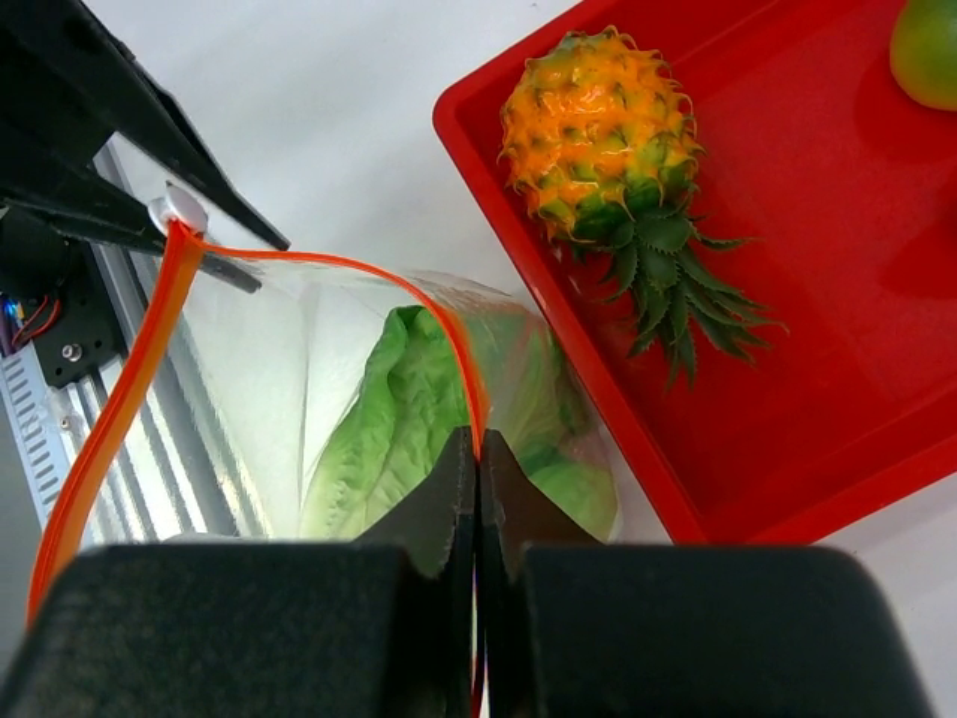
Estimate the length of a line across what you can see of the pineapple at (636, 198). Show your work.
Real size ≈ 18.6 cm
Endpoints: (543, 58), (743, 358)
Apparent size = √((743 - 543)² + (358 - 58)²) = 361 px
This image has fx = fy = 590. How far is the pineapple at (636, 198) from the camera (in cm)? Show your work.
Distance from the camera = focal length · real size / apparent size = 590 · 18.6 / 361 = 30.4 cm
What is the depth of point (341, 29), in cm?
45.1
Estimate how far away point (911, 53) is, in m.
0.310
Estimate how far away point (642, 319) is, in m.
0.299
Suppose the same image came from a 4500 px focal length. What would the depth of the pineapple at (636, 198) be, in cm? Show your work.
Distance from the camera = focal length · real size / apparent size = 4500 · 18.6 / 361 = 231.9 cm
